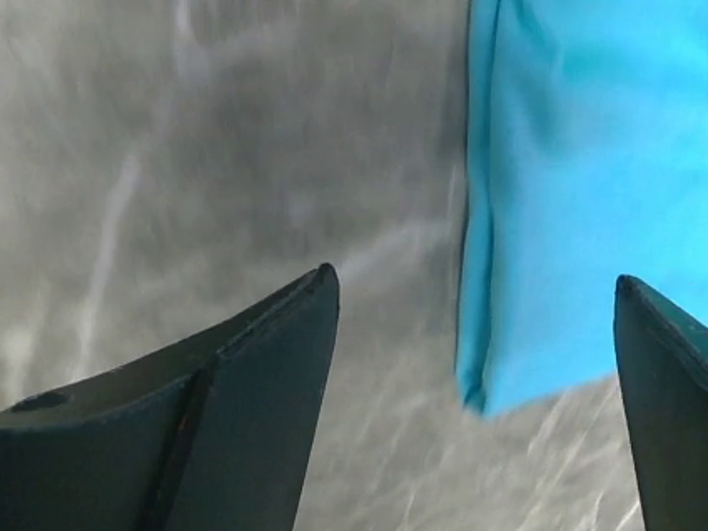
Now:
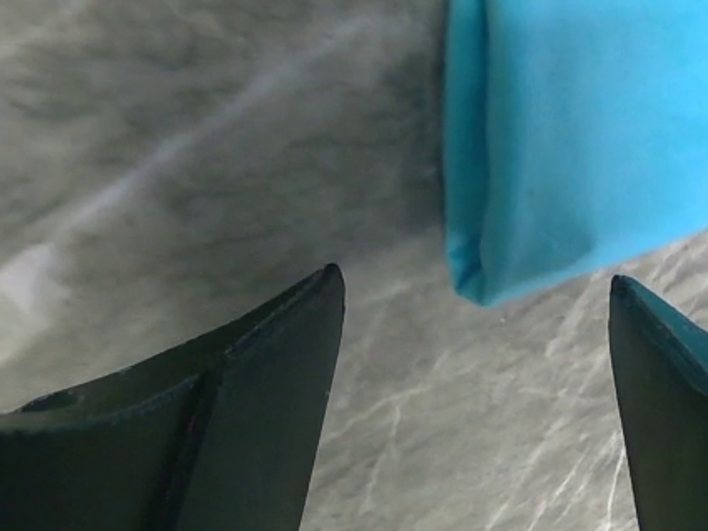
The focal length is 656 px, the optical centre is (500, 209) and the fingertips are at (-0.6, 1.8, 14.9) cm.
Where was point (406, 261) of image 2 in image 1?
[427, 379]
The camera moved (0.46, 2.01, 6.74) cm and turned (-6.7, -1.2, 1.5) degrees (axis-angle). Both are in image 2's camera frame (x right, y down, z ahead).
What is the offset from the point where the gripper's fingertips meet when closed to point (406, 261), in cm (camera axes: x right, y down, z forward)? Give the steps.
In image 1: (427, 379)
Lens distortion: small
Corrected for the turn = (427, 379) rotated by (6.7, 1.2, -1.5) degrees = (446, 301)
Disparity in x = 446 - 406 = 40 px
Pixels from centre = 446 - 500 = -54 px
Depth = (focal length · move right - pixels from centre · move ahead) / disparity = (656 · 0.46 - (-54) · 6.74) / 40 = (301.76 - (-363.96)) / 40 = 665.72 / 40 = 16.6 cm
Right of the camera = (x - centre x) · depth / focal length = (406 - 500) · 16.6 / 656 = -2.4 cm
Down from the camera = (y - centre y) · depth / focal length = (261 - 209) · 16.6 / 656 = 1.3 cm
From the fingertips = (right, down, depth) - fingertips = (-2.4, 1.3, 16.6) - (-0.6, 1.8, 14.9) = (-1.8, -0.5, 1.7) cm
Between the fingers? maybe
